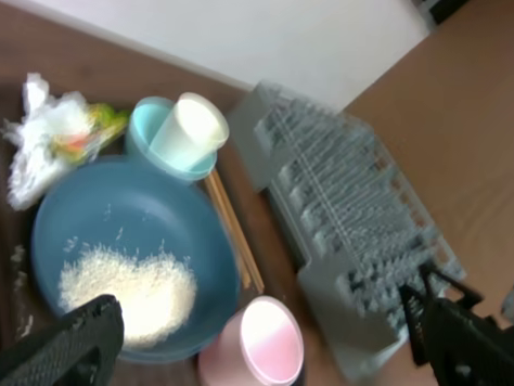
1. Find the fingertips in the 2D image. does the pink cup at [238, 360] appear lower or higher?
Lower
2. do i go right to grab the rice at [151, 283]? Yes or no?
No
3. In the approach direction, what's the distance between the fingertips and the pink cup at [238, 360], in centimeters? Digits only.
13.4
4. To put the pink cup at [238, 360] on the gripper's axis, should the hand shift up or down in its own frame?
down
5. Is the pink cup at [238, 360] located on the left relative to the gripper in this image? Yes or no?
Yes
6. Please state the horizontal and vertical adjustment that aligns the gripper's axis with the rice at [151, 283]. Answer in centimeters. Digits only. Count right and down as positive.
[-12.2, 16.7]
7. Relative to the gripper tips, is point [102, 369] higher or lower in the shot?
Lower
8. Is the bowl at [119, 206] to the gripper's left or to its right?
left
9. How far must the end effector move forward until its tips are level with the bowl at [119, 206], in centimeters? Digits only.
26.2
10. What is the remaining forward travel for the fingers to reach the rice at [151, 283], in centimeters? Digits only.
20.7
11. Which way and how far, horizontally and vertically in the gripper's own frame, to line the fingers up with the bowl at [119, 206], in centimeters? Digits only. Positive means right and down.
[-16.5, 10.8]
